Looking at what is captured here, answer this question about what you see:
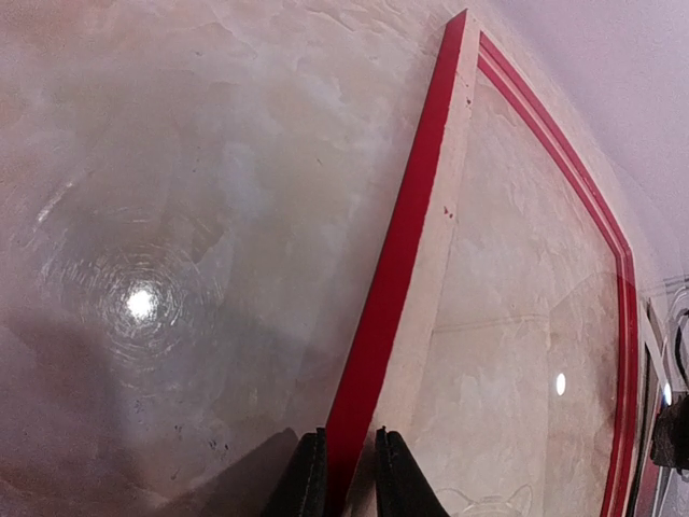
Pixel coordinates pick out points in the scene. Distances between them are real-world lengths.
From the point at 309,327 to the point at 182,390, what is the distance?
4.3cm

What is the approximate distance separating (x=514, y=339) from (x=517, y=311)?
1.6cm

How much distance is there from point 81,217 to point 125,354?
3.7 cm

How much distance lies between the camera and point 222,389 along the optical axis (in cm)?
9.5

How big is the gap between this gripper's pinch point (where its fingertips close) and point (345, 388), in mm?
22

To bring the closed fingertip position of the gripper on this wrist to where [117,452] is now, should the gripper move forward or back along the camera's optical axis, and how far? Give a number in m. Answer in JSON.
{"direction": "back", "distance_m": 0.020}

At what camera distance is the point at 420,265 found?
0.401ft

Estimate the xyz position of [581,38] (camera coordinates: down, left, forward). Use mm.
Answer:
(-269, -288, 345)

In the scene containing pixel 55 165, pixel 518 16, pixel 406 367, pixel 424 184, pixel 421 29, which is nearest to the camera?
pixel 55 165

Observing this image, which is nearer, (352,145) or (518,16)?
(352,145)

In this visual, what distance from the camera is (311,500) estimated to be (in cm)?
6.5

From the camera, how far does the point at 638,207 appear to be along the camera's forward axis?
1.809ft

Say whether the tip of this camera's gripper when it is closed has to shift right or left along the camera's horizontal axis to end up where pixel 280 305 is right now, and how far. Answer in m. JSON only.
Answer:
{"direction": "left", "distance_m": 0.021}

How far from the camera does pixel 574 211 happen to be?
0.291 meters

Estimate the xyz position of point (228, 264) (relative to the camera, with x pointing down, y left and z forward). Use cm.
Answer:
(0.1, 3.3, 10.5)

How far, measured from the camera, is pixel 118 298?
8.4 cm

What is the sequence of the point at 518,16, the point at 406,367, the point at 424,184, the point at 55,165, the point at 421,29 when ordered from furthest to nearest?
the point at 518,16
the point at 421,29
the point at 424,184
the point at 406,367
the point at 55,165

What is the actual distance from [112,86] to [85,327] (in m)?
0.071

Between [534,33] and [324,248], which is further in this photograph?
[534,33]

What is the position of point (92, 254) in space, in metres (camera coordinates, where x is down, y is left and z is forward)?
(-0.001, 0.064, 0.082)

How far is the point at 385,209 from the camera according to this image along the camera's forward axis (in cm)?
14.7

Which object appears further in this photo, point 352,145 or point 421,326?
point 352,145

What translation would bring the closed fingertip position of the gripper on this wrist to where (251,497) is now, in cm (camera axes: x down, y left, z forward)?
(1.6, 2.8, -0.4)

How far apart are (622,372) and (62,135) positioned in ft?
1.437

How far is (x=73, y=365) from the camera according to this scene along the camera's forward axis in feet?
0.240

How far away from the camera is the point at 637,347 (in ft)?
0.988

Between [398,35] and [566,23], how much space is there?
1.026ft
